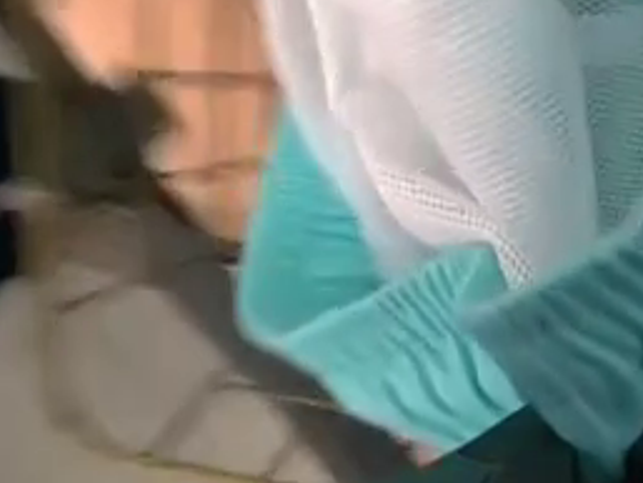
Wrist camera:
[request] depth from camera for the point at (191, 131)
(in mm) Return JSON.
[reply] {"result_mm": 307}
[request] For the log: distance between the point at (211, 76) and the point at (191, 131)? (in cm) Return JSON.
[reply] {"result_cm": 2.1}
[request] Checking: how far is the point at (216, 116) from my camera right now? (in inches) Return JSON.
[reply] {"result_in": 11.9}
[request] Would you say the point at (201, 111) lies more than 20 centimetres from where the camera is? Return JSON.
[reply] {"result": true}
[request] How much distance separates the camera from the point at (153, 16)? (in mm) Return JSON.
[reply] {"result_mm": 306}
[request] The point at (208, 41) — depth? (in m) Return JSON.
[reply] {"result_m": 0.299}
